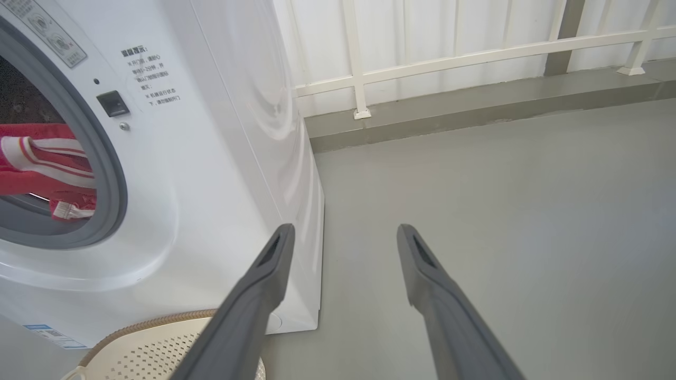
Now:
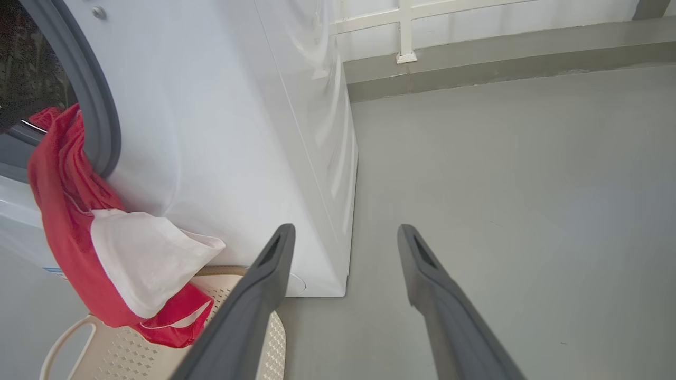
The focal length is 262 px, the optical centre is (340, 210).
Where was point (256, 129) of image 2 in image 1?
[238, 197]
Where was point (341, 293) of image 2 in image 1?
[314, 326]
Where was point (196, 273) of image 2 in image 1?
[182, 317]
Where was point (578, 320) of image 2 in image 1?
[510, 329]
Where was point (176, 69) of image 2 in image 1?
[180, 161]
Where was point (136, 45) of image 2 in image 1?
[150, 145]
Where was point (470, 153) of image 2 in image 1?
[419, 193]
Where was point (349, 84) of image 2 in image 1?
[312, 138]
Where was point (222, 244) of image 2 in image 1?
[207, 288]
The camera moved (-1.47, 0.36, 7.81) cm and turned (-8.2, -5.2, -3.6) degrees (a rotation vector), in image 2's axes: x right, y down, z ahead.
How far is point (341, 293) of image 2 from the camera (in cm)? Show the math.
Same point in image 1: (314, 326)
Lens distortion: small
Corrected for the turn = (314, 326) rotated by (8.2, 5.2, 3.6) degrees = (333, 282)
Parallax in y = 282 - 293 = -11 px
Pixels from centre = 282 - 210 = 72 px
Depth = (focal length * move down - pixels from centre * move ahead) / parallax = (262 * 0.36 - 72 * 7.81) / (-11) = (94.32 - 562.32) / (-11) = -468 / (-11) = 42.5 cm
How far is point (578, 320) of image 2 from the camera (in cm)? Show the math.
Same point in image 1: (510, 329)
Lens distortion: too large to triangulate
Depth by eye: about 34.4 cm
